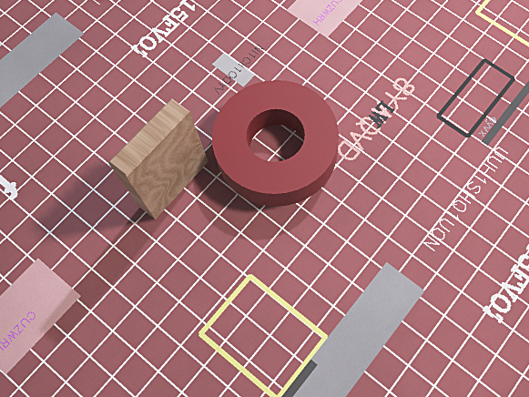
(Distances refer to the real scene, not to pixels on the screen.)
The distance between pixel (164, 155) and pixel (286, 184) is 7 cm.
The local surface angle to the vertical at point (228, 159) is 90°.
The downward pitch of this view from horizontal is 69°.
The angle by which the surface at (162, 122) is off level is 0°.
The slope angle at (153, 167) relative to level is 90°.
